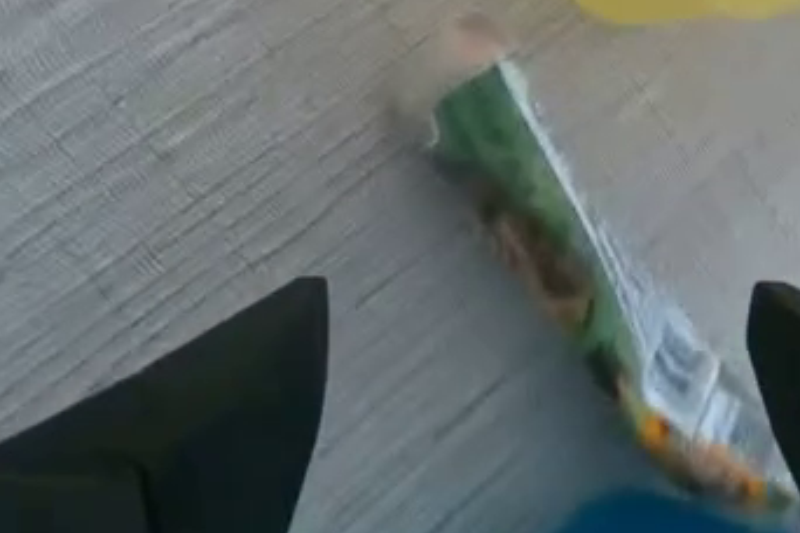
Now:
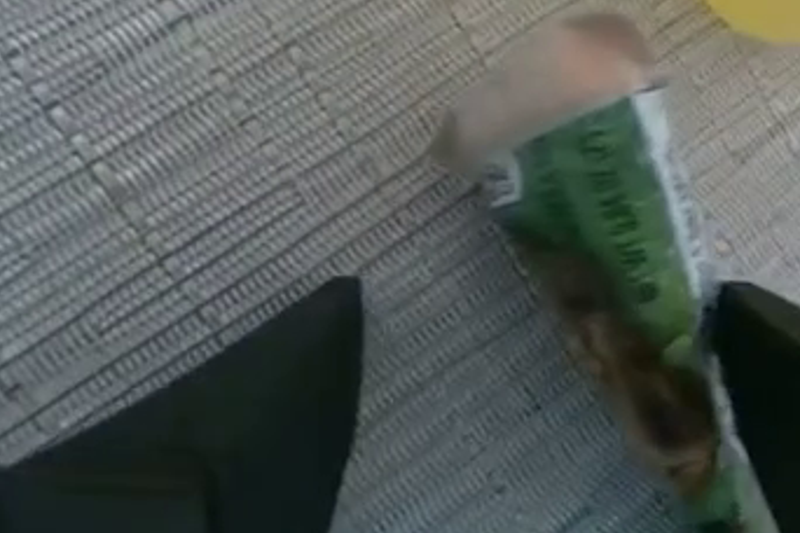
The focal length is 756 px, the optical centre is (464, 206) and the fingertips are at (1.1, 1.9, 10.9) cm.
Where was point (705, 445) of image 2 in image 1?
[585, 294]
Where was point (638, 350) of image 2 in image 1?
[527, 232]
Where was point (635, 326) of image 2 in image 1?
[527, 211]
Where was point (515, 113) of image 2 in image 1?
[432, 84]
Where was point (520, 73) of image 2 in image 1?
[435, 57]
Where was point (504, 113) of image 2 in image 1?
[426, 85]
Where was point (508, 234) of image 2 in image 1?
[434, 165]
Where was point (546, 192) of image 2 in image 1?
[454, 134]
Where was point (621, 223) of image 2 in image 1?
[502, 145]
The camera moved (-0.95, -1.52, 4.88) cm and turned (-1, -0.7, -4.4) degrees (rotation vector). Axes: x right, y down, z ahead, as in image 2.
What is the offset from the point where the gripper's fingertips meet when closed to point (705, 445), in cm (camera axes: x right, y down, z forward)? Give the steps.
Same point in image 1: (585, 294)
Lens distortion: small
Without the rotation = (585, 294) rotated by (1, 0.7, 4.4) degrees = (588, 290)
Disparity in y = 290 - 445 = -155 px
Pixels from centre = 290 - 206 = 84 px
Depth = (focal length × move down - pixels from centre × move ahead) / disparity = (756 × (-1.52) - 84 × 4.88) / (-155) = (-1149.12 - 409.92) / (-155) = -1559.04 / (-155) = 10.1 cm
Right of the camera = (x - centre x) × depth / focal length = (705 - 464) × 10.1 / 756 = 3.2 cm
Down from the camera = (y - centre y) × depth / focal length = (445 - 206) × 10.1 / 756 = 3.2 cm
From the fingertips = (right, down, depth) - fingertips = (3.2, 3.2, 10.1) - (1.1, 1.9, 10.9) = (2.1, 1.3, -0.8) cm
Is that point where the fingertips would close? maybe
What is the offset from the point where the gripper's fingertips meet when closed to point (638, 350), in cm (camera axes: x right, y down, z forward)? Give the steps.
Same point in image 1: (527, 232)
Lens distortion: small
Without the rotation = (527, 232) rotated by (1, 0.7, 4.4) degrees = (535, 224)
Disparity in y = 224 - 350 = -126 px
Pixels from centre = 224 - 206 = 18 px
Depth = (focal length × move down - pixels from centre × move ahead) / disparity = (756 × (-1.52) - 18 × 4.88) / (-126) = (-1149.12 - 87.84) / (-126) = -1236.96 / (-126) = 9.8 cm
Right of the camera = (x - centre x) × depth / focal length = (638 - 464) × 9.8 / 756 = 2.3 cm
Down from the camera = (y - centre y) × depth / focal length = (350 - 206) × 9.8 / 756 = 1.9 cm
From the fingertips = (right, down, depth) - fingertips = (2.3, 1.9, 9.8) - (1.1, 1.9, 10.9) = (1.2, 0.0, -1.1) cm
Is that point where the fingertips would close? yes
